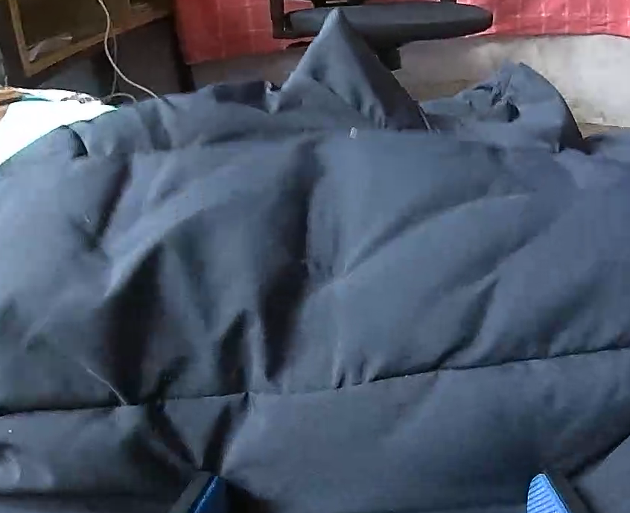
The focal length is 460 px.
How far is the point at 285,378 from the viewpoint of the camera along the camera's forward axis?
10.7 cm

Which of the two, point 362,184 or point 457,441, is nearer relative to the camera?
point 457,441

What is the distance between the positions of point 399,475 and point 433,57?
1.71m

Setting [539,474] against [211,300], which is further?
[211,300]

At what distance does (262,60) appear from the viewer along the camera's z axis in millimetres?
1546

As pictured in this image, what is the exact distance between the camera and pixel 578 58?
1.50m

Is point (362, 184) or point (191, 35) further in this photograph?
point (191, 35)

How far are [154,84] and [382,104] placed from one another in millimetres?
1510

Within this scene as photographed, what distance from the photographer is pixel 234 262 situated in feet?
0.39

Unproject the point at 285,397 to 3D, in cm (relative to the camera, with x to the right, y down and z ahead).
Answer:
(-0.7, 3.3, 10.4)

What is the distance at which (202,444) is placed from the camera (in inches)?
4.10

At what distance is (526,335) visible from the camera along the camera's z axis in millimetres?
99

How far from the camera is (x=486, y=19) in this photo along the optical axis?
3.293 feet

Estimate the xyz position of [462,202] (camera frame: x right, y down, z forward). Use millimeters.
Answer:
(40, -16, 122)

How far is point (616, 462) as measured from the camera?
8.7 cm

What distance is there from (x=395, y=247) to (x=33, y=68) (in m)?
0.68

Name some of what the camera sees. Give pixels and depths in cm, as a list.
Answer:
- navy puffer jacket [355,272]: 11.6 cm

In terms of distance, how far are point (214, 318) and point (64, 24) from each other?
2.616 feet
